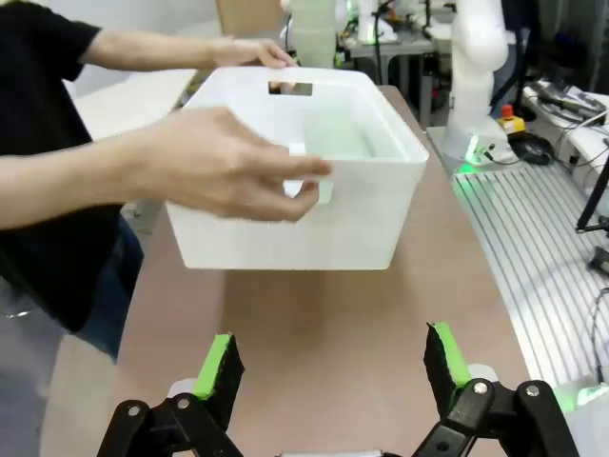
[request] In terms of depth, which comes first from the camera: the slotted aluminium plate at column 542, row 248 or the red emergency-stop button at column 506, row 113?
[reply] the slotted aluminium plate
